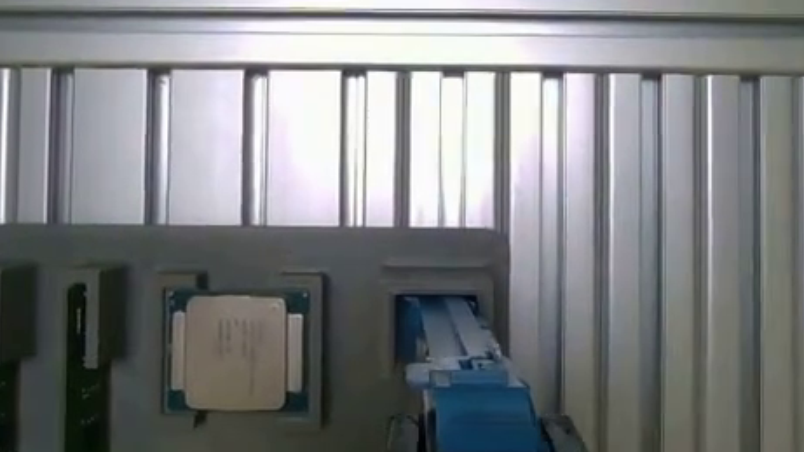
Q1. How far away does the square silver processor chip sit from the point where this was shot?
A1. approx. 25.3 cm

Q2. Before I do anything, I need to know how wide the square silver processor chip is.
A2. approx. 4.4 cm

